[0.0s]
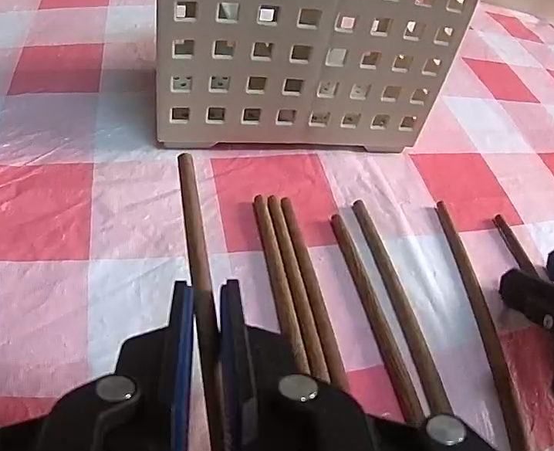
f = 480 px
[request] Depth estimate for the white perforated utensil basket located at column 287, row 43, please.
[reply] about 19.2 cm
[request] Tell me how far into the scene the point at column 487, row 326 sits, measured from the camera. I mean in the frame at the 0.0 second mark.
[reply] about 19.4 cm
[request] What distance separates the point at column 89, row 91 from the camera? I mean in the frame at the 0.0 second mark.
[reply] about 24.7 cm
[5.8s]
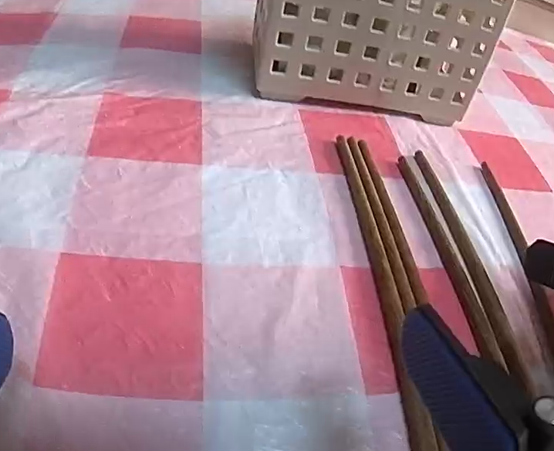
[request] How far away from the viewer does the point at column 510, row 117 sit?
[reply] about 33.6 cm
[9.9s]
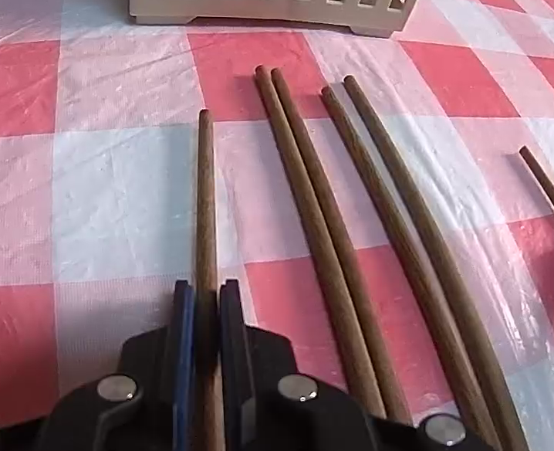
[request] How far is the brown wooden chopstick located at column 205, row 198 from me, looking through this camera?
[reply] about 15.1 cm
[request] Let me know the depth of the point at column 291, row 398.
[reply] about 7.6 cm
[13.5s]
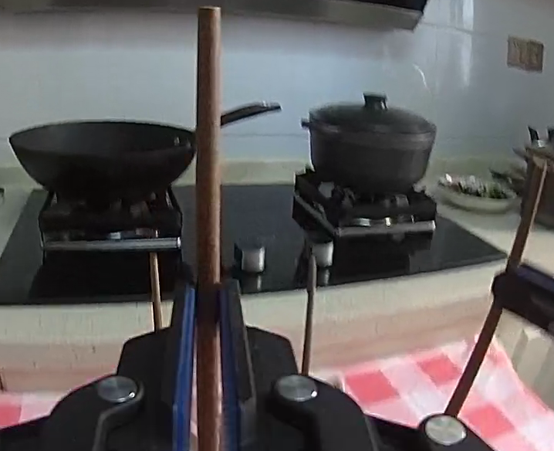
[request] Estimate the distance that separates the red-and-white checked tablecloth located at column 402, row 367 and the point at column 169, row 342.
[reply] about 58.5 cm
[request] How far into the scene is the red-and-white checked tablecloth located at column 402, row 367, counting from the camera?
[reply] about 62.0 cm
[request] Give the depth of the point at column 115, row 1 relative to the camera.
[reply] about 78.7 cm
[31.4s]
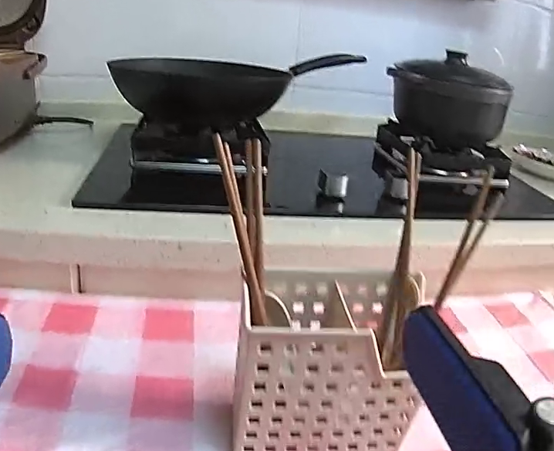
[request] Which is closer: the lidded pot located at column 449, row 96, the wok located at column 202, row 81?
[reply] the wok
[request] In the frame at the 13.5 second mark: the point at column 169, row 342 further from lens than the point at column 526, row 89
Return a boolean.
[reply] false
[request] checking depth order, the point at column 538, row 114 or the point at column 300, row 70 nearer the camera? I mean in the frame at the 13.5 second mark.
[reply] the point at column 300, row 70
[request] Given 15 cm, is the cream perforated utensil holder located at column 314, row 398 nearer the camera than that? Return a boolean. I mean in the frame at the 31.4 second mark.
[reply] false
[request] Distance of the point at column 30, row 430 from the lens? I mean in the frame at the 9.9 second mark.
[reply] about 6.8 cm
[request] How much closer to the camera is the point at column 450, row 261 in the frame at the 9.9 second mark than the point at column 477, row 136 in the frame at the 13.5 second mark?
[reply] 115.5 cm
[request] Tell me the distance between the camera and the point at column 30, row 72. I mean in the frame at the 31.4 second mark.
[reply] about 74.1 cm
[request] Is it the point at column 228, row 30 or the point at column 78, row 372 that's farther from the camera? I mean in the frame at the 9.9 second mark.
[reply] the point at column 228, row 30
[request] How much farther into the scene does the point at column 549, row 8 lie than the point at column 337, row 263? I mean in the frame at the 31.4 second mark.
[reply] about 53.0 cm
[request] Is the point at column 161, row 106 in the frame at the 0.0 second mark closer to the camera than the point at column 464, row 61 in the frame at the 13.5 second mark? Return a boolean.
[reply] true
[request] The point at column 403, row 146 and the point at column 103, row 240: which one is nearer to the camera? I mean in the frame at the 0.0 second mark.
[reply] the point at column 103, row 240
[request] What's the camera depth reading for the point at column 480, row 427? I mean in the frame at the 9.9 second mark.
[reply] about 12.9 cm
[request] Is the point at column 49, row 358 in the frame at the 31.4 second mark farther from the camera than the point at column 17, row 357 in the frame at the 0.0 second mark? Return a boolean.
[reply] true
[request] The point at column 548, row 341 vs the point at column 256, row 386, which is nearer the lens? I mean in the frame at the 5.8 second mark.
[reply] the point at column 256, row 386
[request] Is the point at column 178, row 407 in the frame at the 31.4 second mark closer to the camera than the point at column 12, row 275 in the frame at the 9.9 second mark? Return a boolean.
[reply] false
